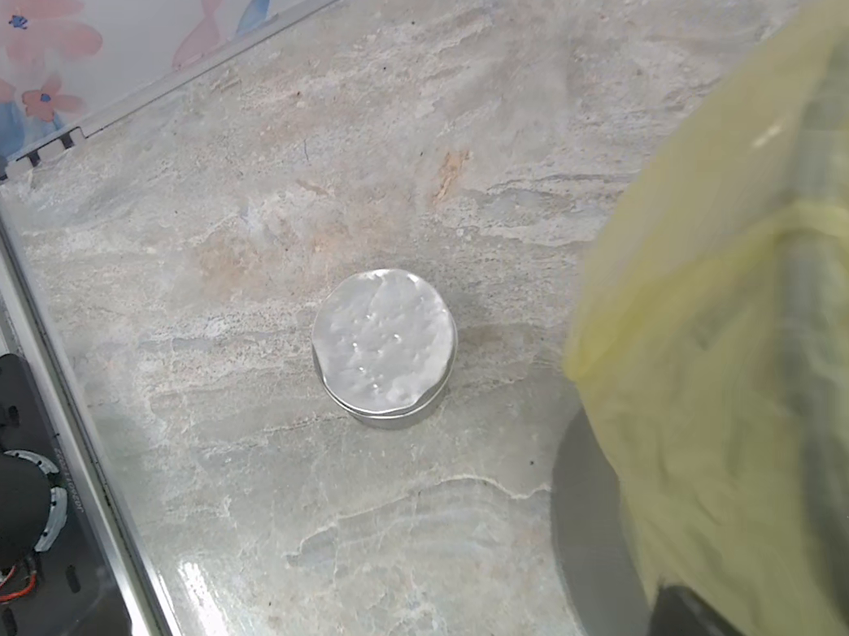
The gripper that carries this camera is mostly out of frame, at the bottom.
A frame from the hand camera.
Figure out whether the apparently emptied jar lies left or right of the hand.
left
